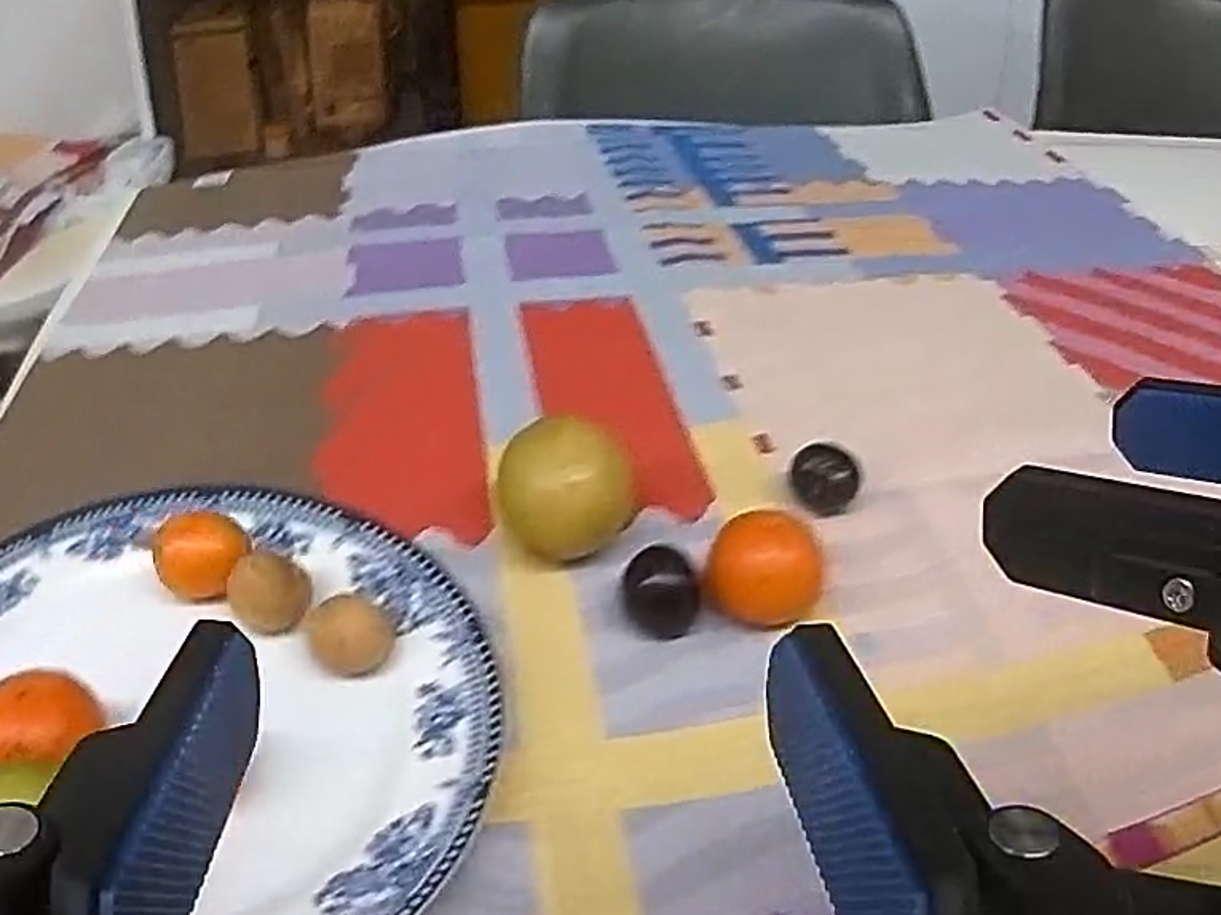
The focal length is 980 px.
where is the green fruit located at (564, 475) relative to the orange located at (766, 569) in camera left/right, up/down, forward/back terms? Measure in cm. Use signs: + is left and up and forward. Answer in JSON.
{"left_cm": 6.3, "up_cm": 2.8, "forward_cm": 2.6}
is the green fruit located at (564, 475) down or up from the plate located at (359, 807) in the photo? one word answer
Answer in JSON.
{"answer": "up"}
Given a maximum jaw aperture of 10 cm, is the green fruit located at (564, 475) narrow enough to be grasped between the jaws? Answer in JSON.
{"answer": true}
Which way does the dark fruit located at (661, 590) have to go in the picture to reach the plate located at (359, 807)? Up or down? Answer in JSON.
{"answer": "down"}
